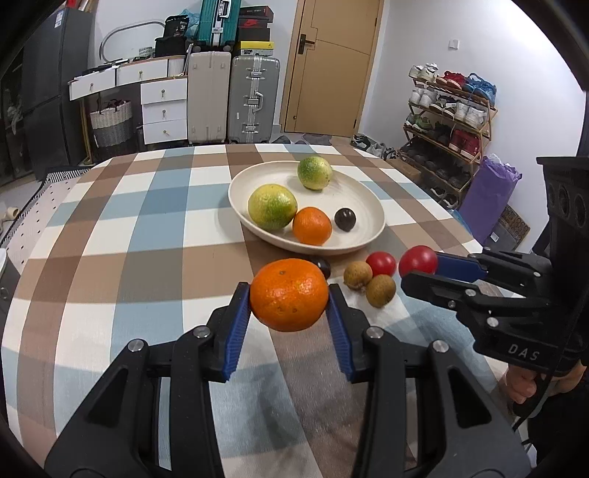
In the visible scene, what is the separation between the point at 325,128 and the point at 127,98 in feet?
6.546

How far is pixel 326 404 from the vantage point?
0.394 ft

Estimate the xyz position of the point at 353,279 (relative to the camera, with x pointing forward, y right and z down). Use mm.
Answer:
(193, 58, 44)

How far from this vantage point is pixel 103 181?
0.966ft

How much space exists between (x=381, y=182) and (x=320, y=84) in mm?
2027

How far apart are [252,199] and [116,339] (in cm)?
18.6

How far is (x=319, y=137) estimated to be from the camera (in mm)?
2202

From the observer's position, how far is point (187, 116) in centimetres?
135.6

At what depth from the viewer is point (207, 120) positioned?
143.5 centimetres

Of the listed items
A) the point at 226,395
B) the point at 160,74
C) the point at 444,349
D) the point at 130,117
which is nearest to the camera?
the point at 444,349

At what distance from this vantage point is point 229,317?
90 mm

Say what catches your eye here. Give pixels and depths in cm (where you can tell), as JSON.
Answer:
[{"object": "table", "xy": [128, 239], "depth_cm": 20.9}, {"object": "dark plum", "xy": [345, 219], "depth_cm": 25.8}, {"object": "shoe rack", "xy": [445, 117], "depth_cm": 109.3}, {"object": "cream plate", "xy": [363, 235]}]

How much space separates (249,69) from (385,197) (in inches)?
56.84

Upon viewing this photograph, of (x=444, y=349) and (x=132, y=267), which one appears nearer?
(x=444, y=349)

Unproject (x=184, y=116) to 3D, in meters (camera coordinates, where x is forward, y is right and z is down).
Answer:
(1.352, -0.741, -0.820)

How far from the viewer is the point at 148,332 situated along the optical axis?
0.458ft

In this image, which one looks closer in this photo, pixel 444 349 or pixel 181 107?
pixel 444 349

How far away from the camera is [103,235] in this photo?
20.5cm
